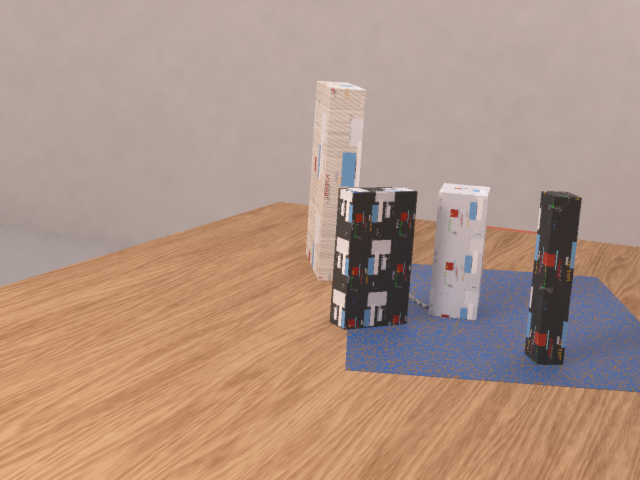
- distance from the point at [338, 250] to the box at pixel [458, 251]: 0.18 meters
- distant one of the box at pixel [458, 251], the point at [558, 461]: the box at pixel [458, 251]
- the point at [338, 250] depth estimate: 1.37 meters
